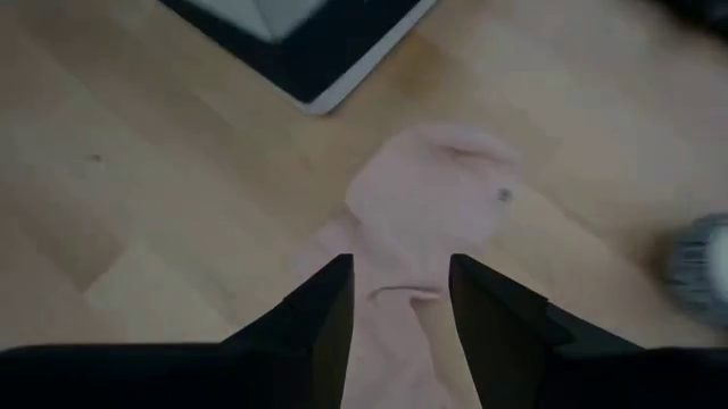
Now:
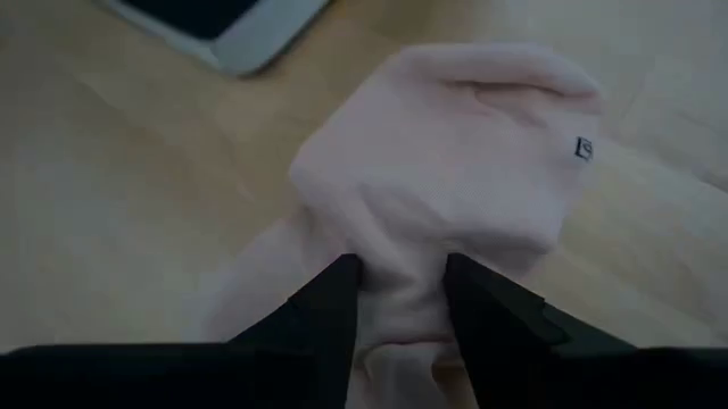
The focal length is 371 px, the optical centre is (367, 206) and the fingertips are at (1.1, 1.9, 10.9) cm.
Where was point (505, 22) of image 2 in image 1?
[480, 97]
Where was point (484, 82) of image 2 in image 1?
[458, 149]
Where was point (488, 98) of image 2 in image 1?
[460, 160]
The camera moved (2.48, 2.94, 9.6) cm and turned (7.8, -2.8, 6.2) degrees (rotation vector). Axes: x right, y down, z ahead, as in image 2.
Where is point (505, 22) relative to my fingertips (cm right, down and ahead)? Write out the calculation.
Same point in image 1: (480, 97)
Lens distortion: small
Without the rotation = (480, 97) rotated by (-7.8, 2.8, -6.2) degrees = (486, 137)
Shift in y = 137 - 22 = 115 px
Pixels from centre = 137 - 206 = -69 px
Depth = (focal length * move down - pixels from centre * move ahead) / shift = (371 * 2.94 - (-69) * 9.6) / 115 = (1090.74 - (-662.4)) / 115 = 1753.14 / 115 = 15.2 cm
Right of the camera = (x - centre x) * depth / focal length = (505 - 367) * 15.2 / 371 = 5.7 cm
Down from the camera = (y - centre y) * depth / focal length = (22 - 206) * 15.2 / 371 = -7.5 cm
From the fingertips = (right, down, depth) - fingertips = (5.7, -7.5, 15.2) - (1.1, 1.9, 10.9) = (4.6, -9.4, 4.3) cm
Is that point where the fingertips would close? no
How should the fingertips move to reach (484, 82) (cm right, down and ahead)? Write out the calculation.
Same point in image 1: (458, 149)
Lens distortion: small
Without the rotation = (458, 149) rotated by (-7.8, 2.8, -6.2) degrees = (472, 189)
Shift in y = 189 - 82 = 107 px
Pixels from centre = 189 - 206 = -17 px
Depth = (focal length * move down - pixels from centre * move ahead) / shift = (371 * 2.94 - (-17) * 9.6) / 107 = (1090.74 - (-163.2)) / 107 = 1253.94 / 107 = 11.7 cm
Right of the camera = (x - centre x) * depth / focal length = (484 - 367) * 11.7 / 371 = 3.7 cm
Down from the camera = (y - centre y) * depth / focal length = (82 - 206) * 11.7 / 371 = -3.9 cm
From the fingertips = (right, down, depth) - fingertips = (3.7, -3.9, 11.7) - (1.1, 1.9, 10.9) = (2.6, -5.8, 0.8) cm
Is that point where the fingertips would close? no
